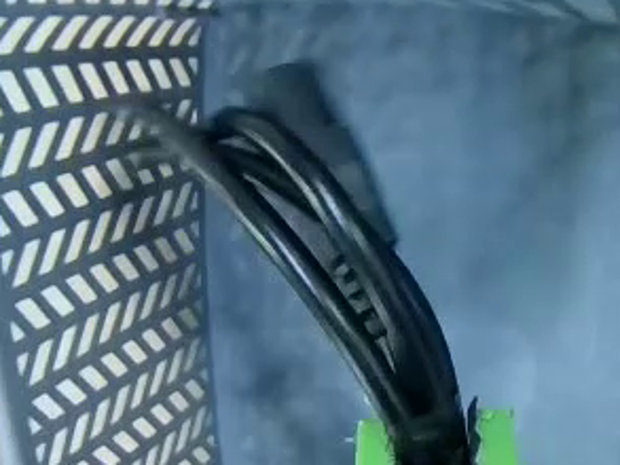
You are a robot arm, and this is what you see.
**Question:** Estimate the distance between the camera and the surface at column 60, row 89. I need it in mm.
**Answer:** It's roughly 240 mm from the lens.

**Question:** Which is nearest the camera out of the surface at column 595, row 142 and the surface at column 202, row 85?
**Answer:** It's the surface at column 595, row 142.

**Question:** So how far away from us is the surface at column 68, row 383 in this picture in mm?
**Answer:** Maybe 263 mm.

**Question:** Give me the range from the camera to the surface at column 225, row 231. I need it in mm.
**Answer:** Estimated at 325 mm.

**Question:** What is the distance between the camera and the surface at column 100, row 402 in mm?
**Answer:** Around 280 mm.

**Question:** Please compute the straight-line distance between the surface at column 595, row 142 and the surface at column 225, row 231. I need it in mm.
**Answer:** Best guess: 156 mm.

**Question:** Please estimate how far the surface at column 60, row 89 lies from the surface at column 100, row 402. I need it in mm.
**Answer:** roughly 116 mm

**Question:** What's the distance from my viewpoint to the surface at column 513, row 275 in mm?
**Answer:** Around 277 mm.

